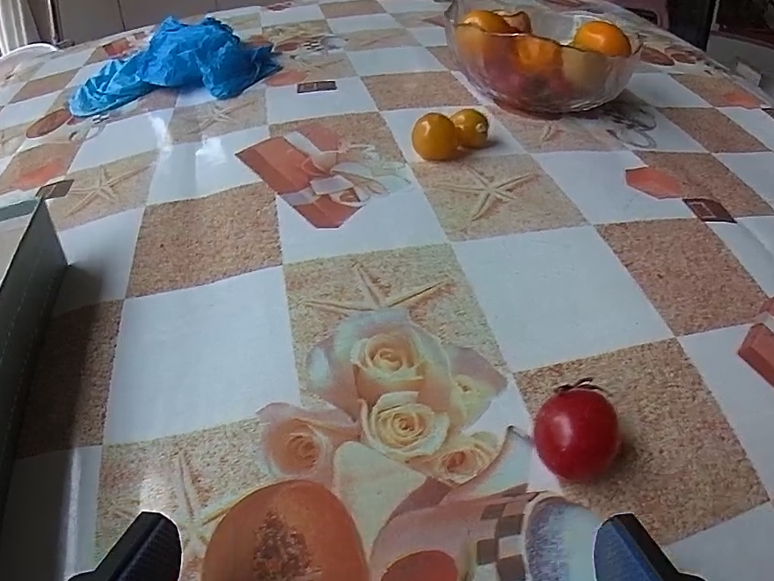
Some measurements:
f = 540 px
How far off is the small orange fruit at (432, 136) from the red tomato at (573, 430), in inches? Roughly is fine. 6 inches
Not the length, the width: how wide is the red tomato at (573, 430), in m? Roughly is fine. 0.02 metres
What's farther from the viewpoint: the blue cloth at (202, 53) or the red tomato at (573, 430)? the blue cloth
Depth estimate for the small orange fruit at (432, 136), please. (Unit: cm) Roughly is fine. 23 centimetres
